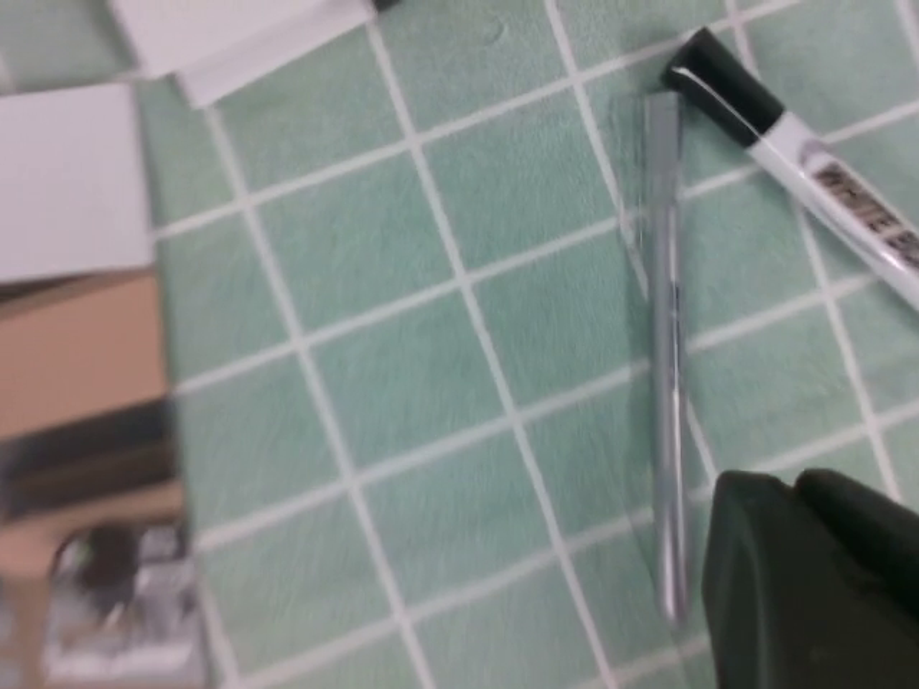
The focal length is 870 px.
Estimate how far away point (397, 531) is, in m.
0.232
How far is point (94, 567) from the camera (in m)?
0.225
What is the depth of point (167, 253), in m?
0.227
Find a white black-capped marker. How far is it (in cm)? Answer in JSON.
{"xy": [704, 71], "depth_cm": 22.2}
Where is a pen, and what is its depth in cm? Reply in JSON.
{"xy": [662, 108], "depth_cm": 23.4}
